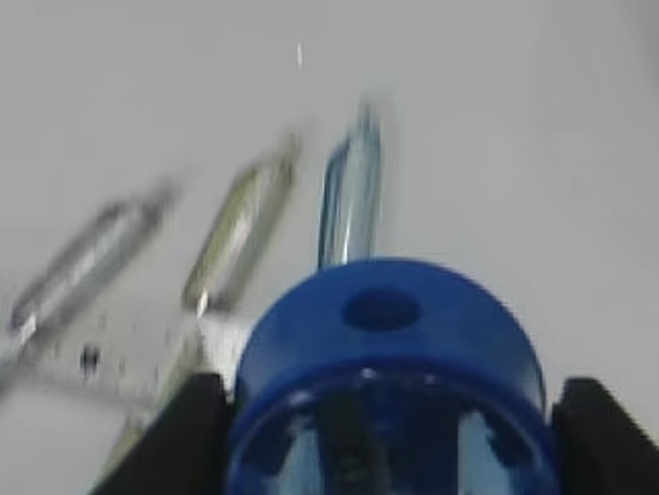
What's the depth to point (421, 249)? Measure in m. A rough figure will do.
Around 0.31 m
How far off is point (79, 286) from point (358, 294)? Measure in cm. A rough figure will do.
Around 21 cm
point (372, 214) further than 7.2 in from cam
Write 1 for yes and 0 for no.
1
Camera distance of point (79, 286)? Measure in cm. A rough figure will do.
Around 31 cm
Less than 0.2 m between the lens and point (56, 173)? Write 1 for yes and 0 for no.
0
